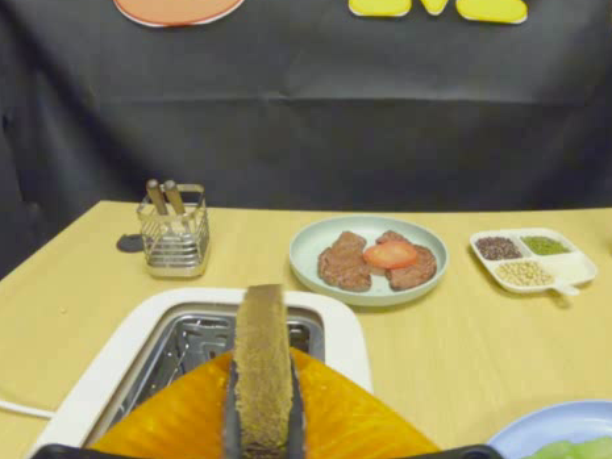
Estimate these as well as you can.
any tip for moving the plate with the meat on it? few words Keep it level so nothing slides off.
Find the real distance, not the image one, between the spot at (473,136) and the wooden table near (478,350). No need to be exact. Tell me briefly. 20 in or so.
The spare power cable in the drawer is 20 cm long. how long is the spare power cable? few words 20 cm
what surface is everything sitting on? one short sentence Everything is on a light wood-look tabletop.
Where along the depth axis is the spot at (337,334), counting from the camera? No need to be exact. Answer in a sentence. I'd say 7 in.
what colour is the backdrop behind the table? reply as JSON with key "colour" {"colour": "black"}
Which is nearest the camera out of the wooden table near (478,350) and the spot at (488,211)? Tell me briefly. The wooden table near (478,350), it seems.
